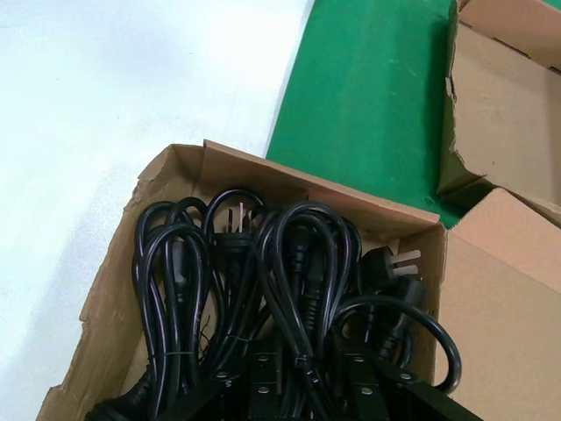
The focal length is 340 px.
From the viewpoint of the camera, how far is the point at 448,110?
32.3 cm

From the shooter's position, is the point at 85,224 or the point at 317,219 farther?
the point at 85,224

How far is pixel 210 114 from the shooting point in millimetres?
289

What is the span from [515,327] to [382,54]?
0.28 metres

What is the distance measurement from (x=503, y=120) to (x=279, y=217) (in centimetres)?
31.9

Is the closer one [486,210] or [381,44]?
[486,210]

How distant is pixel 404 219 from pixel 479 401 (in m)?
0.14

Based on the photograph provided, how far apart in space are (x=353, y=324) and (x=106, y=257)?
17.1 centimetres

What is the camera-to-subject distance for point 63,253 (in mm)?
230

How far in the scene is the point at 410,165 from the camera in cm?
32.9

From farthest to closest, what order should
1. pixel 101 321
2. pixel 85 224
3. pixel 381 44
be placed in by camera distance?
pixel 381 44 → pixel 85 224 → pixel 101 321

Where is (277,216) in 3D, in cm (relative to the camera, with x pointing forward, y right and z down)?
(21.8, -0.3, 0.2)

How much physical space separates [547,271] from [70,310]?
0.38 meters

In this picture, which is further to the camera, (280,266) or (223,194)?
(223,194)

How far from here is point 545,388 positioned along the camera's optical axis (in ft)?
0.89

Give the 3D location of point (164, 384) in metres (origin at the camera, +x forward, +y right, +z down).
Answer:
(0.191, -0.066, 0.096)

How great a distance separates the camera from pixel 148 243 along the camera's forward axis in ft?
0.68

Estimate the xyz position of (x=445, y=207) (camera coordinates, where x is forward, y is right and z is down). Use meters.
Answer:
(0.324, 0.155, -0.005)

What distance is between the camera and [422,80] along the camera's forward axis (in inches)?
14.44

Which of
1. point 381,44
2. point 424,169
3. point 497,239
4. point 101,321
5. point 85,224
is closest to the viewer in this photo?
point 101,321

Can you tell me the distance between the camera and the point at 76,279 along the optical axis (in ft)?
0.75

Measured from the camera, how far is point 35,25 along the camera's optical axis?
27.2 centimetres

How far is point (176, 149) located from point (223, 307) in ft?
0.37
